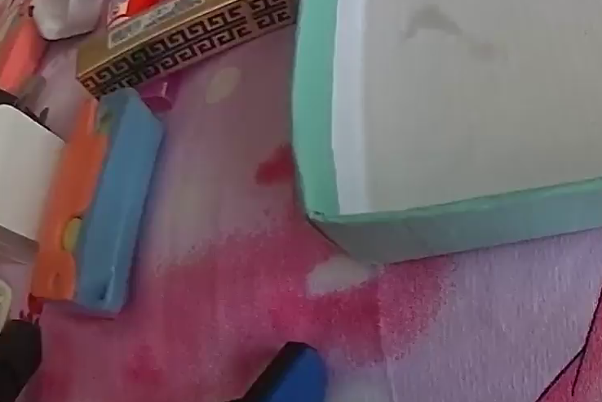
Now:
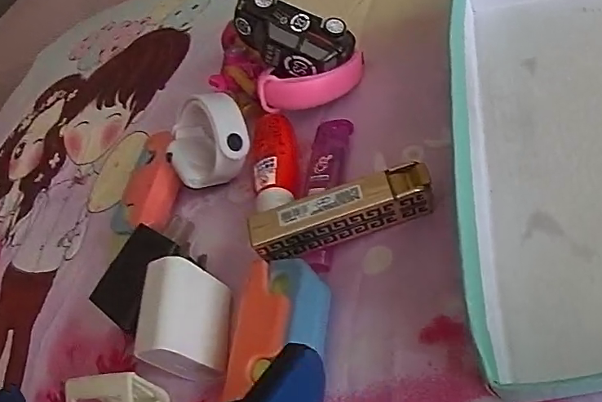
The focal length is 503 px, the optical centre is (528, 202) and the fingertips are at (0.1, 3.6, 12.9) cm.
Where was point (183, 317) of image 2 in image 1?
[2, 176]
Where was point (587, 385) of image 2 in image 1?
[471, 224]
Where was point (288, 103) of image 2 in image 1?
out of view
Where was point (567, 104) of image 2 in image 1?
out of view
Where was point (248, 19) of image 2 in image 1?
out of view
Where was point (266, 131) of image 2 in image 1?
out of view
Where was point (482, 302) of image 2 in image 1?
[327, 114]
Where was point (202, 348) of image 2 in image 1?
[25, 216]
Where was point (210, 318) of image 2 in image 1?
[38, 179]
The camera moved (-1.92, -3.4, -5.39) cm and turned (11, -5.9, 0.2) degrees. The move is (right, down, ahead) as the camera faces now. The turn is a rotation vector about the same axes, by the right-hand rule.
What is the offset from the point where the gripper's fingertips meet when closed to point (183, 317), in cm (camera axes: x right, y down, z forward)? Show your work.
Same point in image 1: (2, 176)
Lens distortion: too large to triangulate
Estimated depth ≈ 16.2 cm
Right of the camera ≈ -13.7 cm
Down from the camera ≈ 4.6 cm
From the fingertips = (right, down, depth) − fingertips = (-13.7, 4.6, 16.2) − (0.1, 3.6, 12.9) = (-13.8, 1.0, 3.3) cm
Between the fingers? no
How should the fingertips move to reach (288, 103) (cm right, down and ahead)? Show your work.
Same point in image 1: out of view, so can't triangulate
Estimated depth ≈ 23.6 cm
Right of the camera ≈ -12.5 cm
Down from the camera ≈ -5.1 cm
From the fingertips = (right, down, depth) − fingertips = (-12.5, -5.1, 23.6) − (0.1, 3.6, 12.9) = (-12.6, -8.7, 10.7) cm
Between the fingers? no
